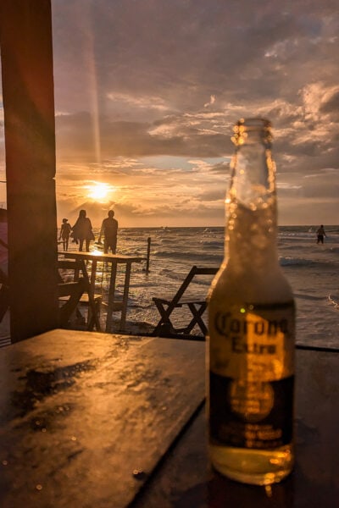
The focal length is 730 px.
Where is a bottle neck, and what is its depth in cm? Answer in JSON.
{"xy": [252, 205], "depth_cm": 51.2}
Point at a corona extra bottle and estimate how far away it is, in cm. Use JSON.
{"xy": [251, 324], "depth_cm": 47.4}
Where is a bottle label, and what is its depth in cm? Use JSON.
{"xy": [252, 376], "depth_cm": 47.2}
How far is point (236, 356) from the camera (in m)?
0.475
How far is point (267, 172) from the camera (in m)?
0.515
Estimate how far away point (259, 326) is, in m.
0.473
